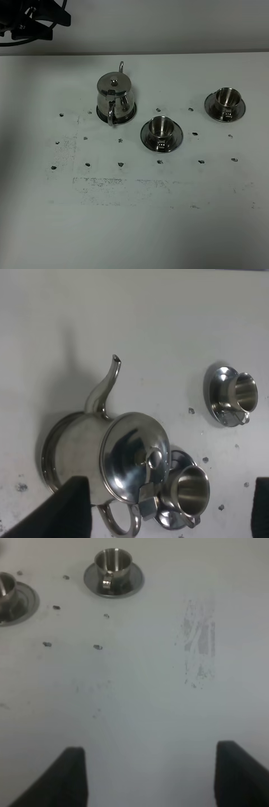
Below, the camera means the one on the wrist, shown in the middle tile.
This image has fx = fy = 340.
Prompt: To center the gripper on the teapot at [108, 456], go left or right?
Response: Confirmed: left.

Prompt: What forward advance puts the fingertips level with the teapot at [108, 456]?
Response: 12.1 cm or so.

